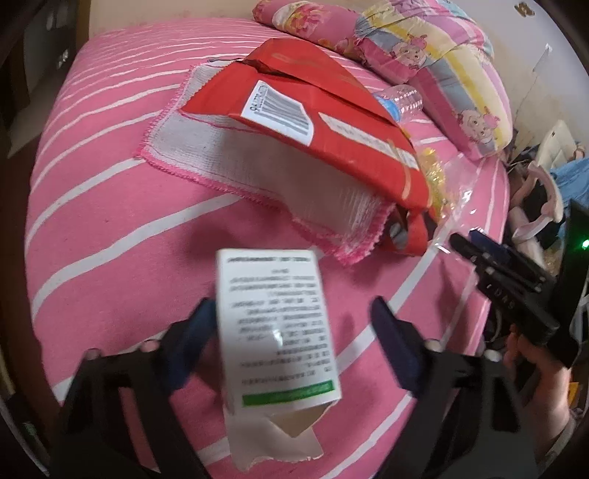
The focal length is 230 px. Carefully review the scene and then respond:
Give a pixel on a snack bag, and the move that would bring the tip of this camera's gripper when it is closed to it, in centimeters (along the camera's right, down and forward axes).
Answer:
(331, 122), offset (1.6, -8.3, -4.8)

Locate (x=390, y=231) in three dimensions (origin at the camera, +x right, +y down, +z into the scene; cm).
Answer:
(5.5, -0.5, 12.0)

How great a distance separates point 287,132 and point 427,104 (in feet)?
2.302

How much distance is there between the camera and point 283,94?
3.28 inches

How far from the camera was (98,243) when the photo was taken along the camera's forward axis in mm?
108

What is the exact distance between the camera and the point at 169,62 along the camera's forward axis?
9.95 inches

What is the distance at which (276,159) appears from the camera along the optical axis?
0.142 meters

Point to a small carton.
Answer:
(272, 324)

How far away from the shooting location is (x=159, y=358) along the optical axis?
0.204 ft

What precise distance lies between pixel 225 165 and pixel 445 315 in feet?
0.753

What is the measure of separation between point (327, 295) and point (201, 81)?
0.204 meters

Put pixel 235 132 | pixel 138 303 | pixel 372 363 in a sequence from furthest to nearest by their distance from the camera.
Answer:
pixel 235 132
pixel 372 363
pixel 138 303

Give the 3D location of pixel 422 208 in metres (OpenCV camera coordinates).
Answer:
(0.060, -0.014, 0.092)

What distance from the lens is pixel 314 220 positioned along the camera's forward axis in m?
0.125

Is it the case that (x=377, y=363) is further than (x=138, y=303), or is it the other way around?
(x=377, y=363)

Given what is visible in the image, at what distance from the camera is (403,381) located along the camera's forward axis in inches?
2.72

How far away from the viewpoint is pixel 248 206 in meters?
0.157

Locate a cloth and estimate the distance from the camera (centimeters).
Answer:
(258,173), 15.8 centimeters

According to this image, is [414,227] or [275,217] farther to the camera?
[275,217]

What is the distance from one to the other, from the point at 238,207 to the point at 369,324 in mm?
120
